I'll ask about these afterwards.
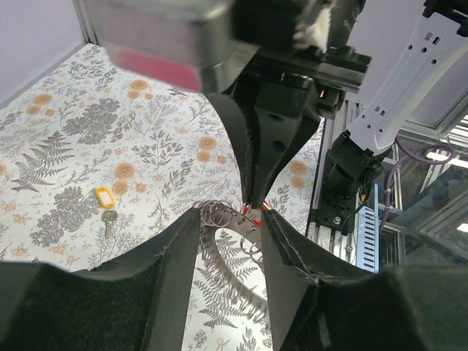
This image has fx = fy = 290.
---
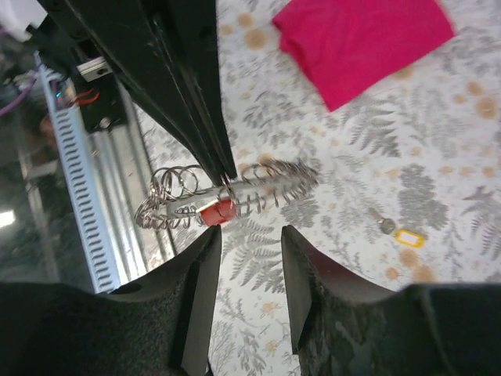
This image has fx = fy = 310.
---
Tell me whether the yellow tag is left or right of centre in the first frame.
Left
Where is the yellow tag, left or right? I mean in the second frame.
Right
